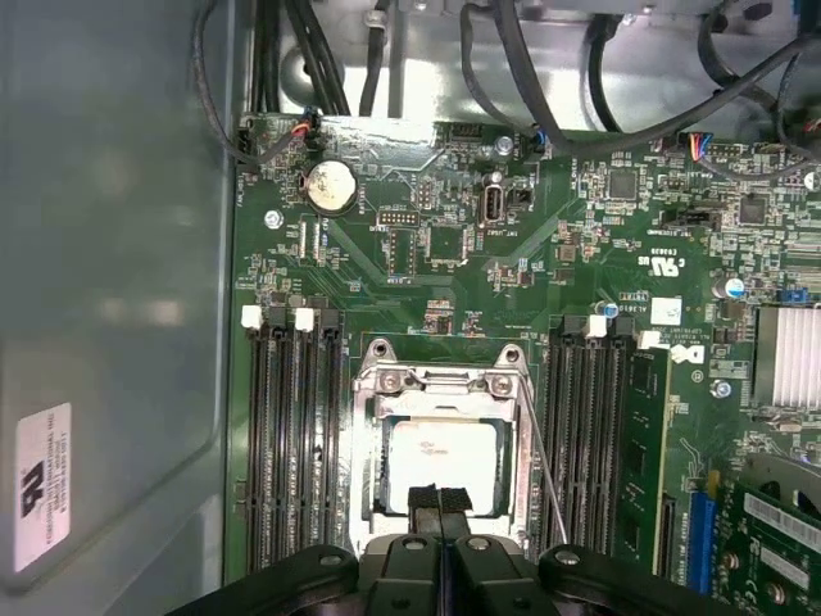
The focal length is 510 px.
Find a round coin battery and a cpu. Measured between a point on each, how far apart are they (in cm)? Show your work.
Round coin battery: pixel (331, 189), depth ≈ 20.9 cm
Cpu: pixel (443, 454), depth ≈ 21.2 cm
Difference across the image ≈ 11.9 cm
Depth difference = 21.2 - 20.9 = 0.3 cm
Total distance = √(difference across the image² + depth difference²) = √(11.9² + 0.3²) = 11.9 cm
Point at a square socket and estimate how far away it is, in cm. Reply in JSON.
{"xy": [443, 380], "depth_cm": 21.4}
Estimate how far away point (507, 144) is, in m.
0.215
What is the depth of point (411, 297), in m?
0.218
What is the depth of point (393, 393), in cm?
21.3
